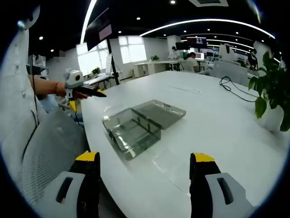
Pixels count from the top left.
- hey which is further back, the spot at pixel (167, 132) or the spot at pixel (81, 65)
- The spot at pixel (81, 65)
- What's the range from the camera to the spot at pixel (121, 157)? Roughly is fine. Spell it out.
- Twenty-two centimetres
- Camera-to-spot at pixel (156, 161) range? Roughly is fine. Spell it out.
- Twenty centimetres
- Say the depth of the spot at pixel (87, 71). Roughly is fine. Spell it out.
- Three hundred eighty-five centimetres
